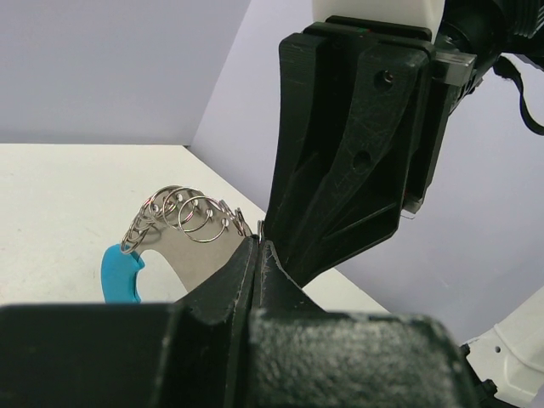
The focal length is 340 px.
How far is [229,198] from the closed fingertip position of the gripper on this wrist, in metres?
0.636

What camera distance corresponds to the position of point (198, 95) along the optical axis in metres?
0.865

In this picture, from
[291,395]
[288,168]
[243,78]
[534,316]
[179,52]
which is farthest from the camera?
[243,78]

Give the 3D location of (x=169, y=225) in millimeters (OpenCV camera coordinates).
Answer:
(-51, 9, 168)

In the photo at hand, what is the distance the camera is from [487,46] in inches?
7.19

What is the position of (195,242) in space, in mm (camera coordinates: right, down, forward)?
(-37, 17, 166)

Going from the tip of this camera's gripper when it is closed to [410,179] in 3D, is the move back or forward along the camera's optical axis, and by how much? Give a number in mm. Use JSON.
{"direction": "forward", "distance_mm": 27}

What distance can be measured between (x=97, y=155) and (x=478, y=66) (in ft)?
2.170

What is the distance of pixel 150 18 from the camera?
63.6 centimetres

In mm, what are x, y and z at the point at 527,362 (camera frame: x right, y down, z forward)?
(265, 160, 341)

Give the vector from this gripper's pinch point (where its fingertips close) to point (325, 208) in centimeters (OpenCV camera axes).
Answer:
(3.0, -1.7, 0.2)

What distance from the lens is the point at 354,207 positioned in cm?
16.8

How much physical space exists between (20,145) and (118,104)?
0.203 metres

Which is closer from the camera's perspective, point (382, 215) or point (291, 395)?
point (291, 395)

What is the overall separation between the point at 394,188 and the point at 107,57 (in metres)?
0.645

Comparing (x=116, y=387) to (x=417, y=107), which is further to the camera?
(x=417, y=107)

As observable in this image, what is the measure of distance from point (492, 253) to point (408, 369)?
2.394 ft

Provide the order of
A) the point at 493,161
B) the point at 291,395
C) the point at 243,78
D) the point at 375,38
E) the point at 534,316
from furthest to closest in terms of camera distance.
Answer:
1. the point at 243,78
2. the point at 493,161
3. the point at 534,316
4. the point at 375,38
5. the point at 291,395

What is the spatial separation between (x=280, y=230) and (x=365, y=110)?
69 mm

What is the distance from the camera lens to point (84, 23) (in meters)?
0.554

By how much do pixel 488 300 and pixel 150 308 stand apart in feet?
2.528

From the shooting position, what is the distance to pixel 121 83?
2.210 feet

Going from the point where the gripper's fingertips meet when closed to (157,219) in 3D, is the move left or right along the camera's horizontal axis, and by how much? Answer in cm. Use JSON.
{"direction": "left", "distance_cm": 5.2}

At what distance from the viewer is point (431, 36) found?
132 millimetres

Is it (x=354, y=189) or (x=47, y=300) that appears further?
(x=47, y=300)

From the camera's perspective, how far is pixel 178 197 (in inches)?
6.56

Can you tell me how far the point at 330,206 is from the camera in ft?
0.493
